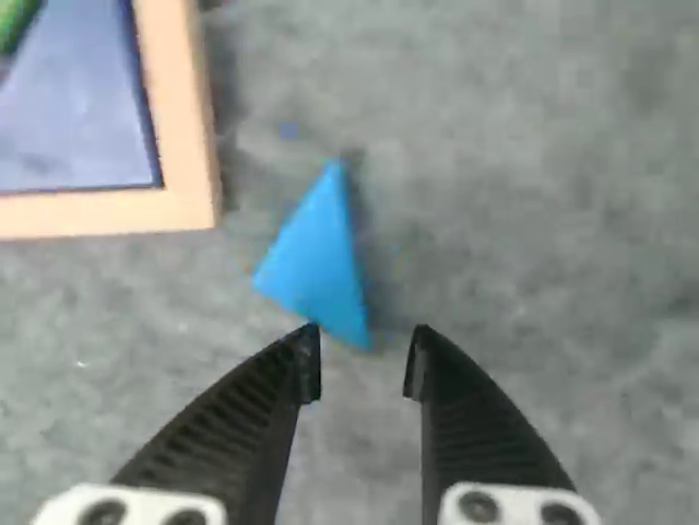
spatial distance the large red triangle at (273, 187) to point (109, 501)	Not visible
